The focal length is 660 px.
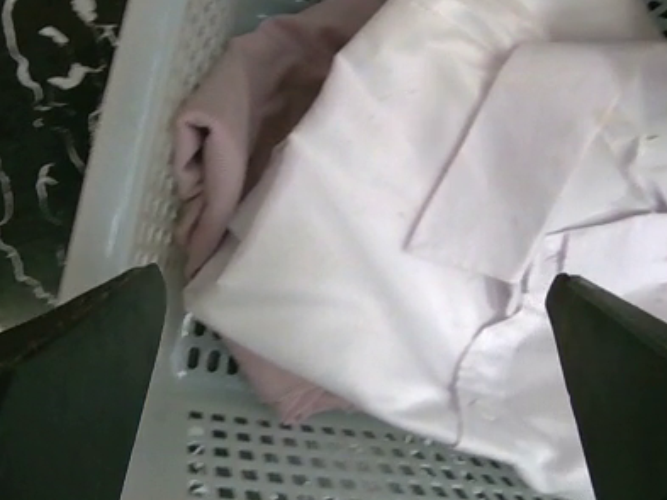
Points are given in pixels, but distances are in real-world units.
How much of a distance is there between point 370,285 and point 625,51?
14.0cm

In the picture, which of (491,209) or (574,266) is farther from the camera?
(574,266)

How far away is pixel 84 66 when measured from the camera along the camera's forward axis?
30.7 cm

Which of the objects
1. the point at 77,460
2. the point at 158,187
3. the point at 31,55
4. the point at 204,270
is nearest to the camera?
the point at 77,460

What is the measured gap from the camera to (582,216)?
30.8 cm

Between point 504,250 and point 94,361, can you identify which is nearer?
point 94,361

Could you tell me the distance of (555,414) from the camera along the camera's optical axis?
0.957ft

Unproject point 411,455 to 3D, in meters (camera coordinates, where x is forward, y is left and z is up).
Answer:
(0.315, -0.037, -0.096)

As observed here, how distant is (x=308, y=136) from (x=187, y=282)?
8.0cm

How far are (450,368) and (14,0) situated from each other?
257mm

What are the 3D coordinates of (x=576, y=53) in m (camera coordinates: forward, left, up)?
(0.250, -0.095, 0.077)

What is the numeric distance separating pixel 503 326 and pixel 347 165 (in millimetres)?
103

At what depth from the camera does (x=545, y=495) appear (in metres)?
0.294

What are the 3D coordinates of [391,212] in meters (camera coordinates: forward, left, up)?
(0.279, -0.025, 0.016)

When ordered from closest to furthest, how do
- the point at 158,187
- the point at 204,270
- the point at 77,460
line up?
the point at 77,460 < the point at 158,187 < the point at 204,270

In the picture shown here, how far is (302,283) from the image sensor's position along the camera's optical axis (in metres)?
0.262

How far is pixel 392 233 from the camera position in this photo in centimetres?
28.1

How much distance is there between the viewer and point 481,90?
0.265m

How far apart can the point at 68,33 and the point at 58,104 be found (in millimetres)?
34

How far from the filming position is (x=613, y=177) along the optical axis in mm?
299

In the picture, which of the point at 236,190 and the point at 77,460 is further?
the point at 236,190

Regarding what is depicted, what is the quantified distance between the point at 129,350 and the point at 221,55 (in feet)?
0.637

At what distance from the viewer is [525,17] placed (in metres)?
0.254
